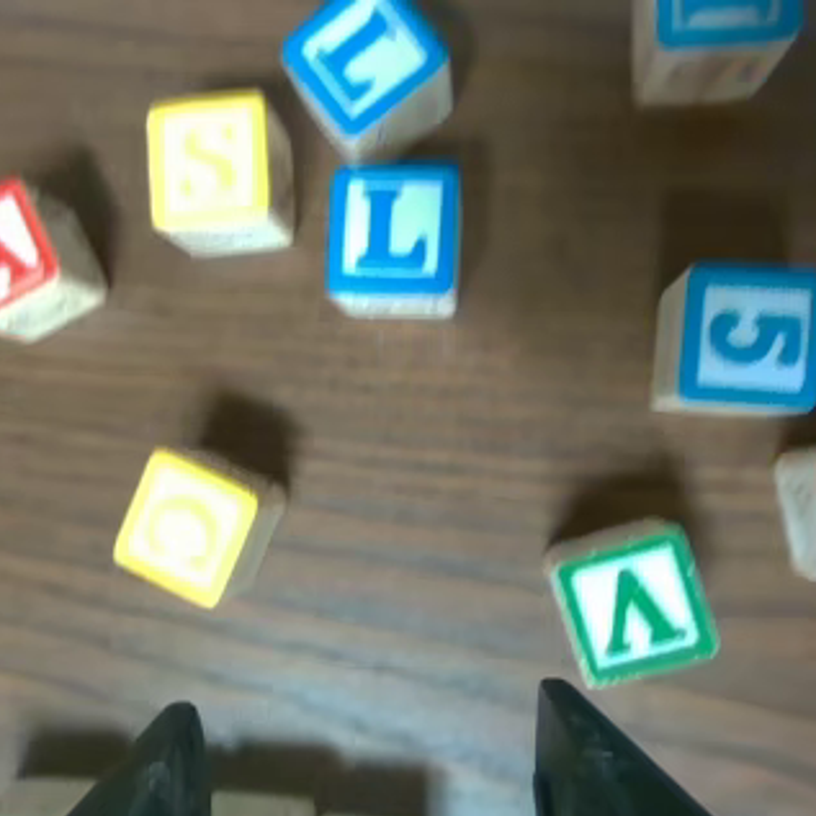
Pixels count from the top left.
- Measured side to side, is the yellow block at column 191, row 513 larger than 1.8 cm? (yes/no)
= Yes.
